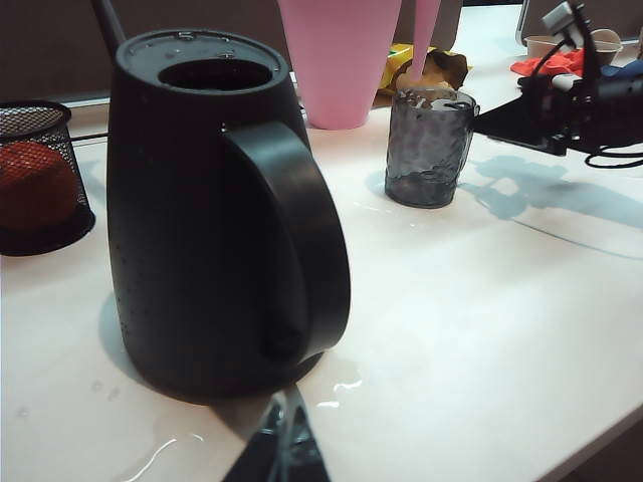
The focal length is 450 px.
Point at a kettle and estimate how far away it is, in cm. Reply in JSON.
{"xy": [206, 216], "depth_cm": 20.5}
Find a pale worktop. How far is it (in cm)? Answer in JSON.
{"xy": [481, 331], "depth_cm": 31.3}
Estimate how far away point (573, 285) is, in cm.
36.0
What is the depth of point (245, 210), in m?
0.207
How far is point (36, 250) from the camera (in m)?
0.367
